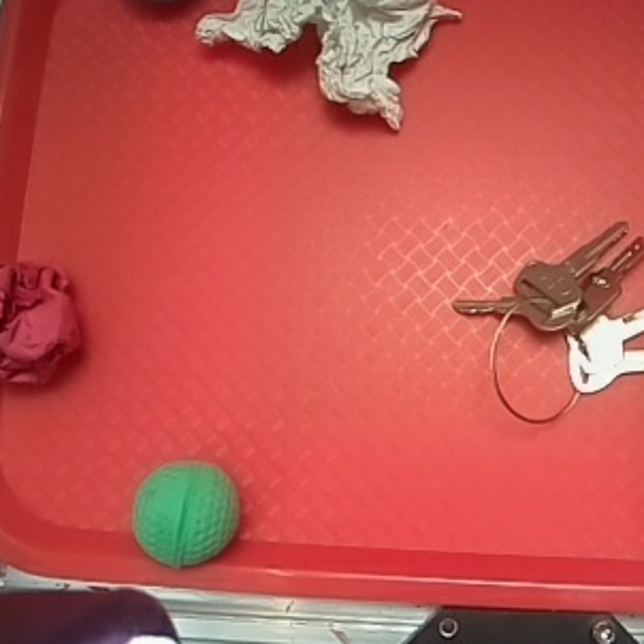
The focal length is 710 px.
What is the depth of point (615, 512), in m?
0.286
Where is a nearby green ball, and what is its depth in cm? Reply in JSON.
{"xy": [182, 512], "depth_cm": 26.5}
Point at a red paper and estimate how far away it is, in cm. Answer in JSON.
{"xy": [13, 325], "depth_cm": 27.2}
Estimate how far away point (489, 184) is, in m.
0.300
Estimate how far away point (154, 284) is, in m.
0.302
